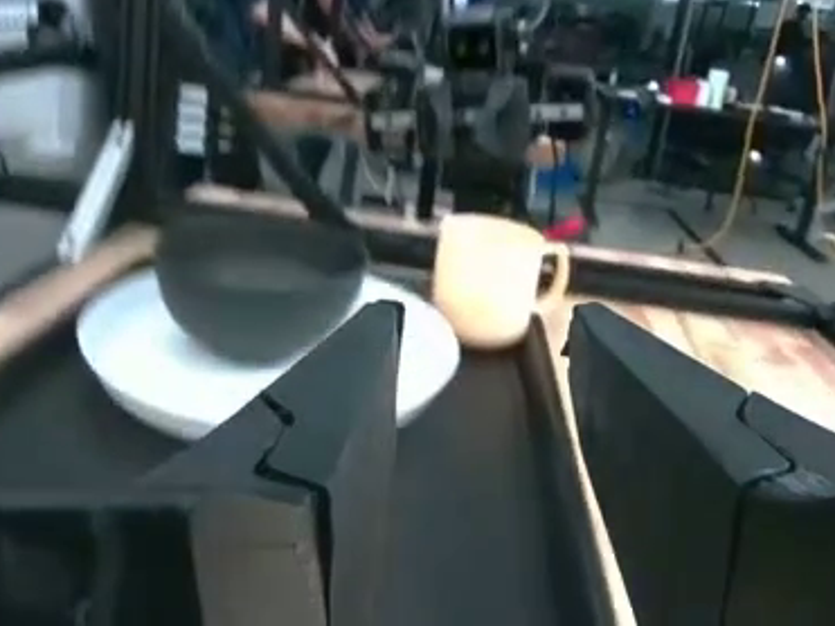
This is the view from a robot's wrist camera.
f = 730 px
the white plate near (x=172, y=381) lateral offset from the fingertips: 0.175 m to the left
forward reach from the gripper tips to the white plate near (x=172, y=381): 0.305 m
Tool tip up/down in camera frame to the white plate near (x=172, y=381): down
